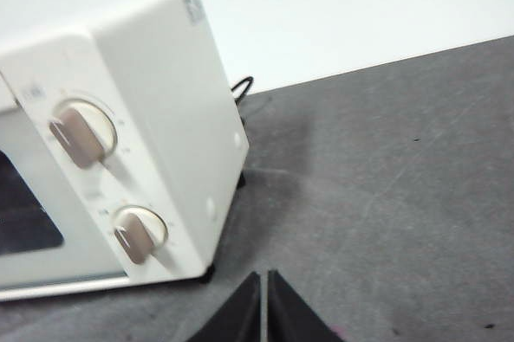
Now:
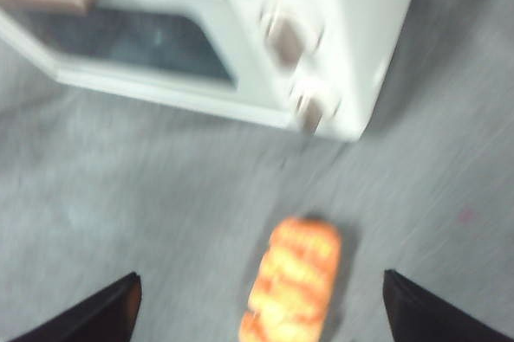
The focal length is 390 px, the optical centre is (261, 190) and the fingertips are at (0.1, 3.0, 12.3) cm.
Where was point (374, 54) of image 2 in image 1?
[199, 185]
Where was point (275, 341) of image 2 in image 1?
out of view
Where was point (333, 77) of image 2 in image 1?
[143, 185]
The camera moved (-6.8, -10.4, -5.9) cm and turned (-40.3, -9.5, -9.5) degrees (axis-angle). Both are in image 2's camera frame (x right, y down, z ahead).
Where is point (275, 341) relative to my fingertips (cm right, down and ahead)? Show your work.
In image 1: out of view, so can't triangulate
Depth ≈ 27.5 cm
Right of the camera = (x - centre x) × depth / focal length = (275 - 261) × 27.5 / 390 = 1.0 cm
Down from the camera = (y - centre y) × depth / focal length = (341 - 190) × 27.5 / 390 = 10.6 cm
From the fingertips = (right, down, depth) - fingertips = (1.0, 10.6, 27.5) - (0.1, 3.0, 12.3) = (0.9, 7.6, 15.2) cm
Would closing now pinch that exact spot? no
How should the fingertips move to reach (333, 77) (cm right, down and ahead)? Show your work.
In image 1: (143, 185)
Lens distortion: small
Without the rotation = (143, 185) rotated by (40.3, 9.5, 9.5) degrees = (217, -164)
Disparity in y = -164 - 77 = -241 px
Pixels from centre = -164 - 190 = -354 px
Depth = (focal length × move down - pixels from centre × move ahead) / disparity = (390 × (-10.4) - (-354) × (-5.9)) / (-241) = (-4056 - 2088.6) / (-241) = -6144.6 / (-241) = 25.5 cm
Right of the camera = (x - centre x) × depth / focal length = (333 - 261) × 25.5 / 390 = 4.7 cm
Down from the camera = (y - centre y) × depth / focal length = (77 - 190) × 25.5 / 390 = -7.4 cm
From the fingertips = (right, down, depth) - fingertips = (4.7, -7.4, 25.5) - (0.1, 3.0, 12.3) = (4.6, -10.4, 13.2) cm
Would closing now pinch that exact spot? no
